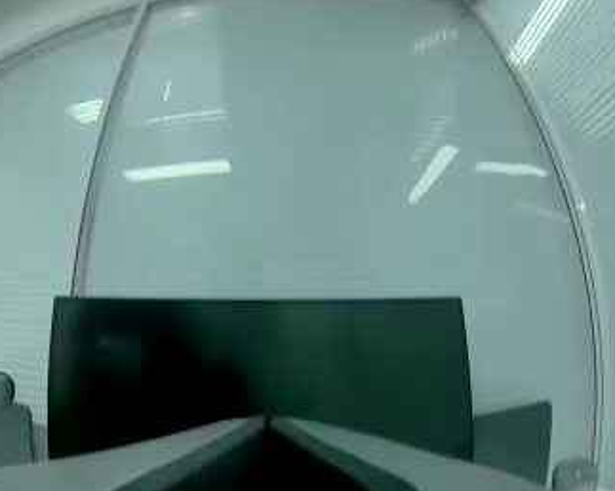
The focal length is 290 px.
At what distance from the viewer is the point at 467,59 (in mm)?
800

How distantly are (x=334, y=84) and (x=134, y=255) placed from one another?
652 millimetres

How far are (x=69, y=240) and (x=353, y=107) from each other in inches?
30.12

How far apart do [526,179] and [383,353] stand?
63.4 centimetres

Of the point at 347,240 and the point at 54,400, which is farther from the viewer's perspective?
the point at 347,240

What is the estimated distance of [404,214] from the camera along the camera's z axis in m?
0.614

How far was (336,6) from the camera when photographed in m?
0.847

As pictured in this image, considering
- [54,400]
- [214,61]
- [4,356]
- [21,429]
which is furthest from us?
[214,61]

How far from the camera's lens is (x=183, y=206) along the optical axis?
592 mm

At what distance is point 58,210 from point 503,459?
114.0cm

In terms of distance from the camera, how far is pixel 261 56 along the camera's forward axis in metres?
0.747

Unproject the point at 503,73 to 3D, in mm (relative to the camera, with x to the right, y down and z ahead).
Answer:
(647, -563, 799)

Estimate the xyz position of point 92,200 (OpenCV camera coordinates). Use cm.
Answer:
(-51.9, -12.0, 58.6)

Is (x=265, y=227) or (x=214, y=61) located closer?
(x=265, y=227)

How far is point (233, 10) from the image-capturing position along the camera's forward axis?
0.827 meters

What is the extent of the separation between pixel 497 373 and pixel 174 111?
0.977m

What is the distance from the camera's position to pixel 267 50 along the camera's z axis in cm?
75.6

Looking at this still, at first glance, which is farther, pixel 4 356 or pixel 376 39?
pixel 376 39

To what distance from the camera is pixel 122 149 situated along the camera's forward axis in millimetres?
635

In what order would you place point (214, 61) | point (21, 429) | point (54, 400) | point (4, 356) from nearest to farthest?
1. point (54, 400)
2. point (21, 429)
3. point (4, 356)
4. point (214, 61)

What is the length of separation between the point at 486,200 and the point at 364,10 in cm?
75.0

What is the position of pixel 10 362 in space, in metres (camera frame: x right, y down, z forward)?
(-0.705, 0.272, 0.440)

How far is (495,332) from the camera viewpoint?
54.7 centimetres
